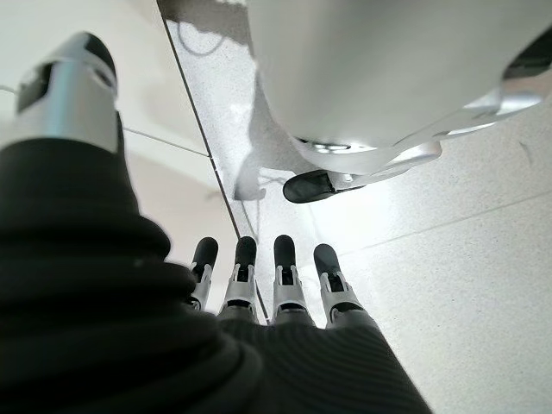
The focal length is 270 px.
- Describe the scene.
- A robotic hand with black-tipped, silver-jointed fingers reaches in from the bottom of the view. Above it is a smooth white rounded object with another black-tipped part beside it. Behind them are pale, speckled panels with thin dark seams and some shadows.
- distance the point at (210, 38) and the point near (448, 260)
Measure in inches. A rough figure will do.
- 28 in
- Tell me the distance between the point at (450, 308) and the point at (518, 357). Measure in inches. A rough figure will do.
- 6 in
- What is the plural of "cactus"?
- Cacti or cactuses.
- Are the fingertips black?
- Yes, they are black.
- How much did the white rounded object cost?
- Can't tell from the photo.
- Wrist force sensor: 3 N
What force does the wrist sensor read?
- The wrist force sensor reads 3 N.
